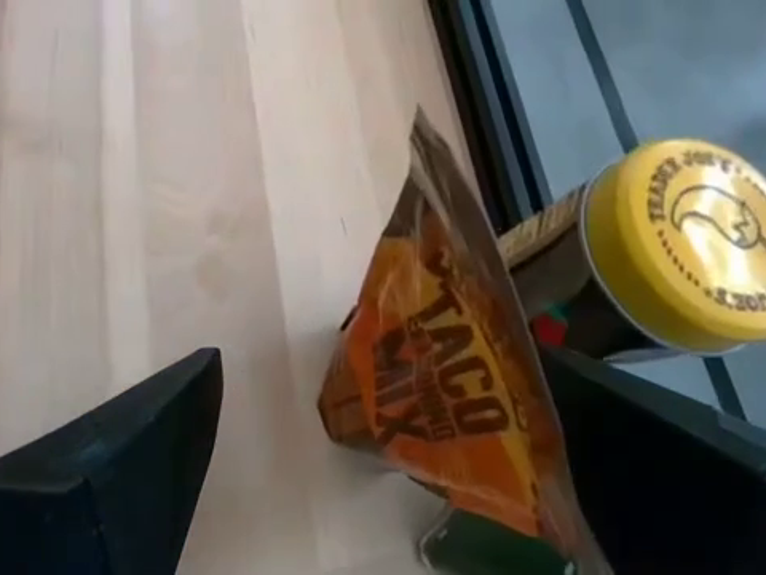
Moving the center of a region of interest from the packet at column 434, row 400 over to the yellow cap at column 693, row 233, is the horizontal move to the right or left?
right
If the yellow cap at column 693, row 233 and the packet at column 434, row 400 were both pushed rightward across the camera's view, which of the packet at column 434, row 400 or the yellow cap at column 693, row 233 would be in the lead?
the yellow cap
